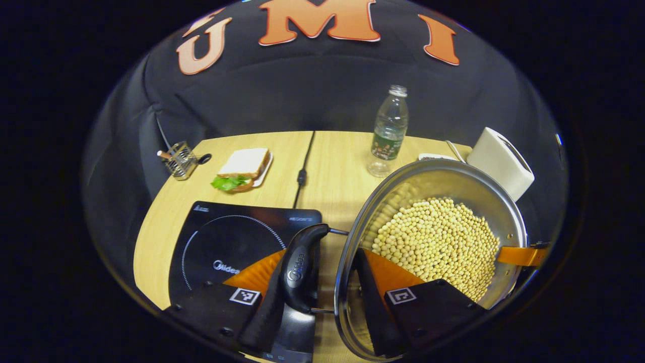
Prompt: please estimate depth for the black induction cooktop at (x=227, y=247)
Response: 18.7 centimetres

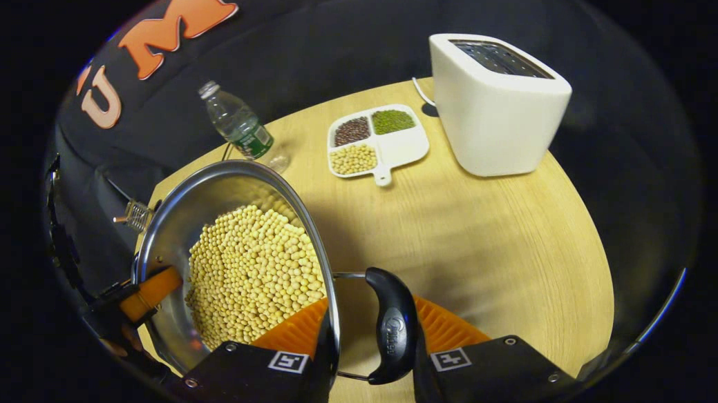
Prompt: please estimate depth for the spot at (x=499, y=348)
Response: 5.5 centimetres

